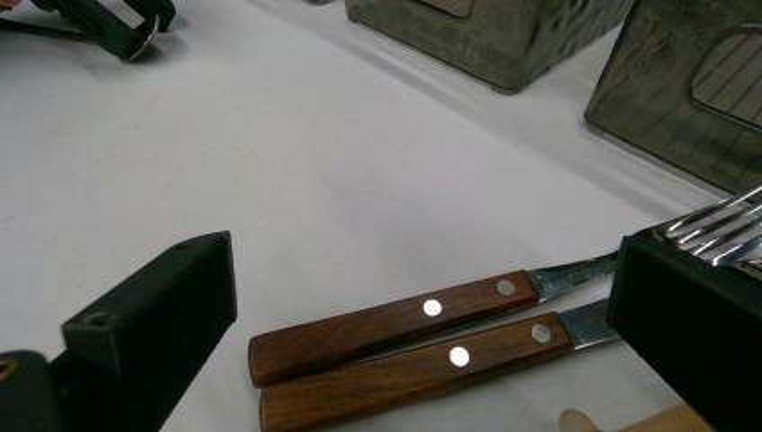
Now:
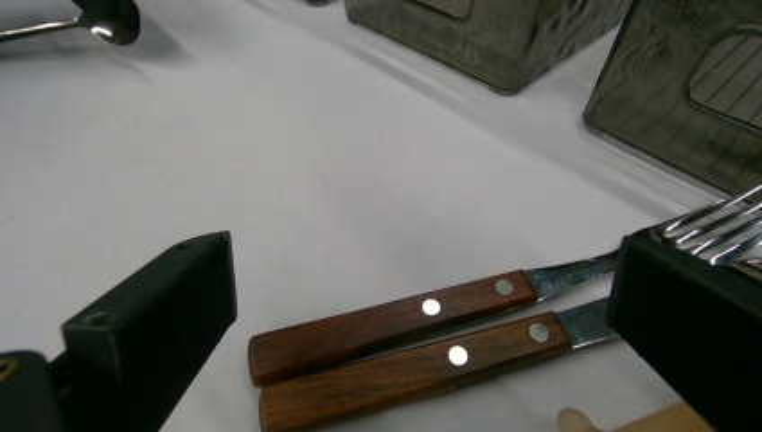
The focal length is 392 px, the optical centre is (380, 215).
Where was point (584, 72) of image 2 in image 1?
[586, 71]
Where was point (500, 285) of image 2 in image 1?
[502, 285]
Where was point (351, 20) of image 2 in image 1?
[351, 19]
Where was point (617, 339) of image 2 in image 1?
[618, 339]
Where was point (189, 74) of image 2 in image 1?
[189, 73]
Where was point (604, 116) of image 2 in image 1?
[606, 115]
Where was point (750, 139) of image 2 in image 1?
[753, 139]
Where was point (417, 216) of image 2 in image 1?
[418, 216]
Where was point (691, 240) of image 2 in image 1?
[693, 240]
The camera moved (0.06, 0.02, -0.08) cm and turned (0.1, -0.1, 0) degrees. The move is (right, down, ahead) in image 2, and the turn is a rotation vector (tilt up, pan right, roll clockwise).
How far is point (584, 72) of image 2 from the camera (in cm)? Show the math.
Same point in image 1: (586, 71)
Lens distortion: small
With the camera's turn undone = (586, 71) rotated by (-0.1, 0.1, 0) degrees = (587, 72)
Disparity in x = 587 − 584 = 3 px, too small to triangulate
Depth ≈ 22.9 cm
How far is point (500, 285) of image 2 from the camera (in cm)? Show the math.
Same point in image 1: (502, 285)
Lens distortion: small
With the camera's turn undone = (502, 285) rotated by (-0.1, 0.1, 0) degrees = (503, 286)
Disparity in x = 503 − 500 = 3 px, too small to triangulate
Depth ≈ 13.5 cm
